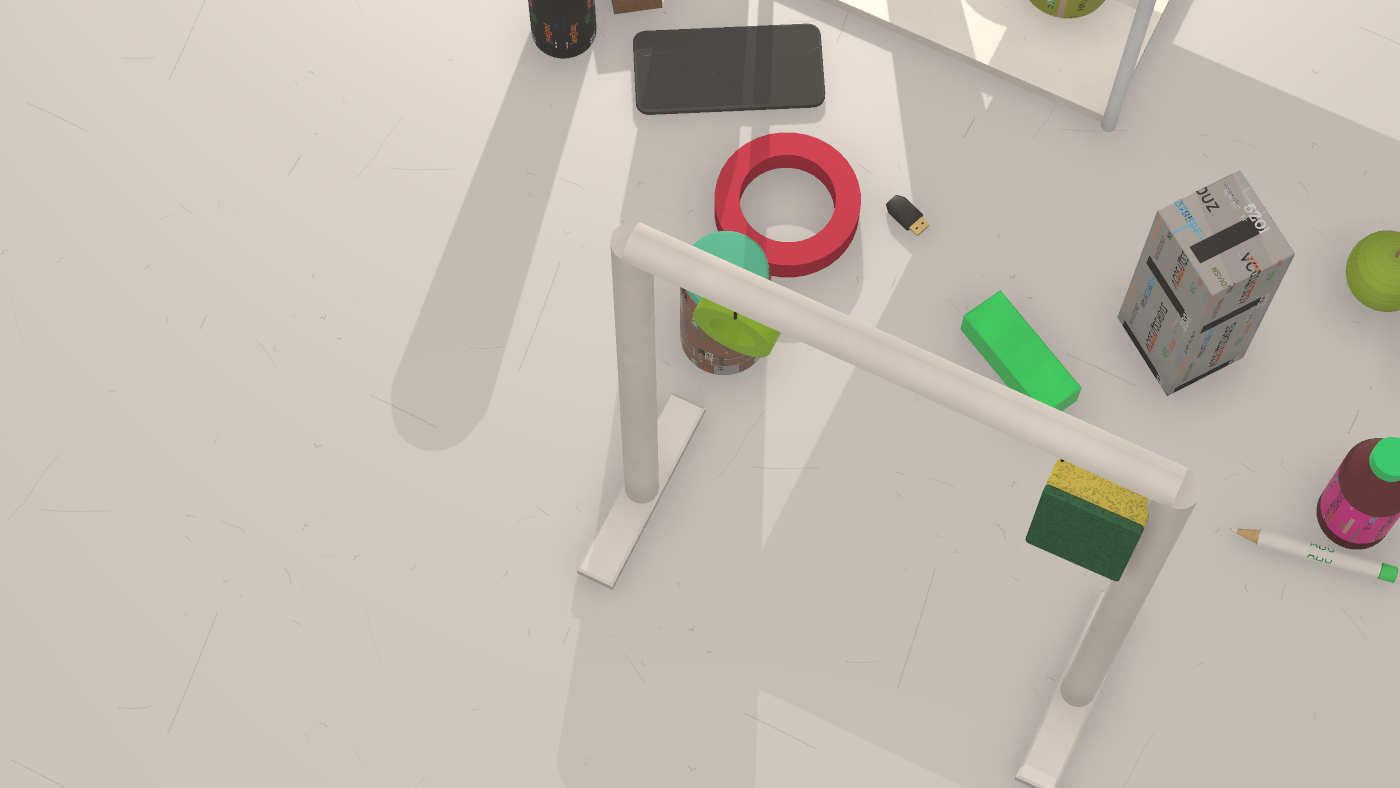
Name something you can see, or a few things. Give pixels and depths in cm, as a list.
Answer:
- plug [906,214]: 222.8 cm
- bottle [1363,495]: 205.4 cm

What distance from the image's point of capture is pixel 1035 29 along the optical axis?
7.498 feet

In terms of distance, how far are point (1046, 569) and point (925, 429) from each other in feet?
0.471

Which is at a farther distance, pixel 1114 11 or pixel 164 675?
pixel 1114 11

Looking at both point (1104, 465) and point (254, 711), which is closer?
point (1104, 465)

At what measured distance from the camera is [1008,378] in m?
2.172

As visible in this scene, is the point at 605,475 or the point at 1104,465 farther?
the point at 605,475

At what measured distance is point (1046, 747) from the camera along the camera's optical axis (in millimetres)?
2072

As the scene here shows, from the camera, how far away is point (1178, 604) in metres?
2.124

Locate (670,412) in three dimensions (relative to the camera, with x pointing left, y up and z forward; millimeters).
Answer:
(23, -14, 2165)

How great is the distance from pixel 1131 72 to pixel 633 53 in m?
0.403

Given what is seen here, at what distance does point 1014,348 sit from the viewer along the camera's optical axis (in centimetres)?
216.5

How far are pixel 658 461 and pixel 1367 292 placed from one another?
56.3cm

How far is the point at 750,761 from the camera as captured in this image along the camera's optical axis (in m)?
2.079

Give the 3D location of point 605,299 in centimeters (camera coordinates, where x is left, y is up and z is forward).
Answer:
(7.4, 7.4, 221.1)

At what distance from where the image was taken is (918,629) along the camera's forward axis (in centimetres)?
211.6

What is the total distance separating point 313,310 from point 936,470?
0.502 metres

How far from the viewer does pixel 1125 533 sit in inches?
66.97
